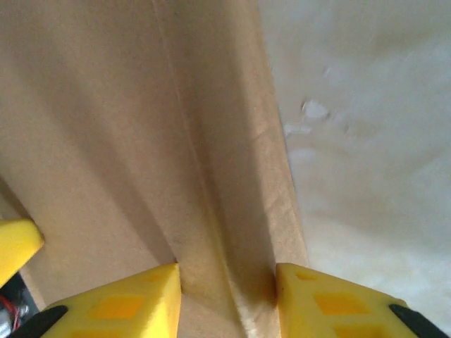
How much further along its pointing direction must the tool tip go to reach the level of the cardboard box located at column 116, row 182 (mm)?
Around 19 millimetres to go.
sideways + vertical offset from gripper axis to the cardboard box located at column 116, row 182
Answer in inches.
Move the gripper 1.6 inches left and 1.0 inches up.
